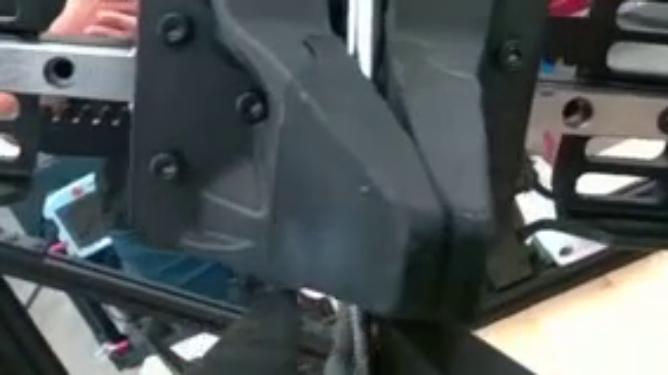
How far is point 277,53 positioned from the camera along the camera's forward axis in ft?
0.355

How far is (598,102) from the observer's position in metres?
0.163

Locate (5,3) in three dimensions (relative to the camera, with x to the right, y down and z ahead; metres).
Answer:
(-0.066, -0.037, 0.146)

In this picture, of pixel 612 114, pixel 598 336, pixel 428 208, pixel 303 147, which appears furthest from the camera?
pixel 598 336

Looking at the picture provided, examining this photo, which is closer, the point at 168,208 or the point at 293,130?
the point at 293,130

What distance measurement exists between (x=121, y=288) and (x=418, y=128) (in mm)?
497

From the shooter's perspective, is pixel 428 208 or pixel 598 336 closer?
pixel 428 208

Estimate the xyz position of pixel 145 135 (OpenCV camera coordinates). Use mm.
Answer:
(-34, -9, 133)

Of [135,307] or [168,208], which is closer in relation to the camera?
[168,208]

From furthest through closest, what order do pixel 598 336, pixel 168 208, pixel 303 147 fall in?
pixel 598 336 → pixel 168 208 → pixel 303 147

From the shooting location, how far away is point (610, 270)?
56.7 cm

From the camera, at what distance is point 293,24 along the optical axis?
0.120m

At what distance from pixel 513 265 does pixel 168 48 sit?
0.482 m

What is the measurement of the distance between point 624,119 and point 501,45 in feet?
0.140

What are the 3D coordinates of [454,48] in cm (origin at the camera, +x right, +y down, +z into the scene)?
(1.8, -2.2, 12.1)

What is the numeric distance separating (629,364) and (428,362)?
44.0 cm

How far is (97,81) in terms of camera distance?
14.5 centimetres

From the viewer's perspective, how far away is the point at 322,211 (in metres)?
0.093

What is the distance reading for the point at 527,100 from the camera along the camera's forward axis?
143 mm

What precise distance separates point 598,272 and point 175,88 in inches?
19.37

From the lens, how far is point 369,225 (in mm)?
83

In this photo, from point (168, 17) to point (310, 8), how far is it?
0.079ft

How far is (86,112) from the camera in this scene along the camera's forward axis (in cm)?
15.3
